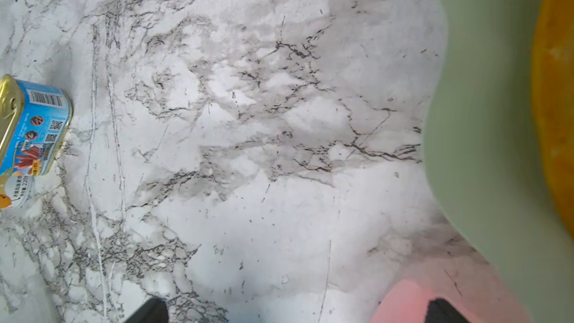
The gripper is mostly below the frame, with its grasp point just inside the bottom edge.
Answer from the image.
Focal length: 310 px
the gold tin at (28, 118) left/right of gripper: left
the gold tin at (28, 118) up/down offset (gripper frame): 2.9 centimeters down
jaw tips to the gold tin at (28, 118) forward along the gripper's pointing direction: 21.9 centimeters
